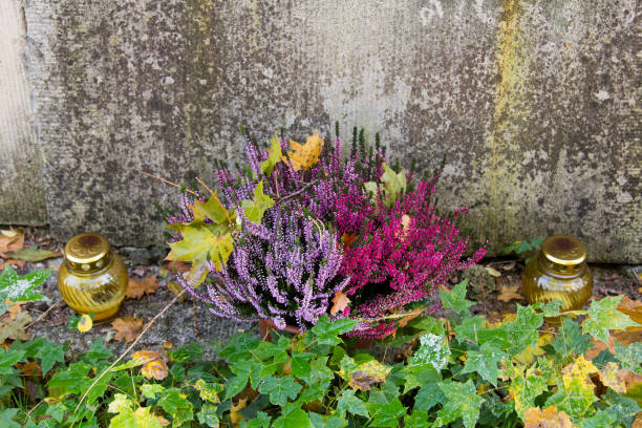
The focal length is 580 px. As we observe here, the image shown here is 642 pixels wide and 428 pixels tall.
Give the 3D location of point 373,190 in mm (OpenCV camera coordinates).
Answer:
(201, -90, 2217)

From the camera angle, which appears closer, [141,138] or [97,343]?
[97,343]

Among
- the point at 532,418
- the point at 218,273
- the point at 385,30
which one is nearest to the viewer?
the point at 532,418

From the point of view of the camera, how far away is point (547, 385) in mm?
1954

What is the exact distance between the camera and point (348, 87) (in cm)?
257

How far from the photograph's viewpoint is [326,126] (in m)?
2.65

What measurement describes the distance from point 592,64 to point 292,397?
6.14 ft

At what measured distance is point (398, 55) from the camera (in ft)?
8.25

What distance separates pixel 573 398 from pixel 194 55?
1.96 m

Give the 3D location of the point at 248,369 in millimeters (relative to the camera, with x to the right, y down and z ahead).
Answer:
(-243, 519, 1942)

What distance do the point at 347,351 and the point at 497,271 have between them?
1.05 metres

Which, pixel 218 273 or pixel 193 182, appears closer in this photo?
pixel 218 273

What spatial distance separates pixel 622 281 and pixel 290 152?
70.7 inches

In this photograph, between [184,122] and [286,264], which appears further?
[184,122]

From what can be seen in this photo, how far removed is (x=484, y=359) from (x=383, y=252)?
50 centimetres

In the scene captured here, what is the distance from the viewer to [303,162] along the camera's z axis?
2.34 metres

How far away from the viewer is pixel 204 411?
6.63 feet

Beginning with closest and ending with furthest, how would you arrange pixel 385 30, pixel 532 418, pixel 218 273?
pixel 532 418
pixel 218 273
pixel 385 30

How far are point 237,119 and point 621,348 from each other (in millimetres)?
1765

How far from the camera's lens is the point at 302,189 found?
221 centimetres

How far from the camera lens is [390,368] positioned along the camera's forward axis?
77.5 inches

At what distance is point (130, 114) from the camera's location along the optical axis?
2.61 m

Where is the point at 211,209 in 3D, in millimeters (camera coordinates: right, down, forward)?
(-386, -17, 2053)
